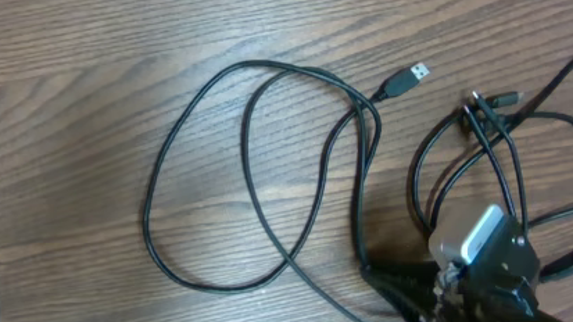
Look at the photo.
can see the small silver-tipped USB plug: yes
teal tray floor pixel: not visible
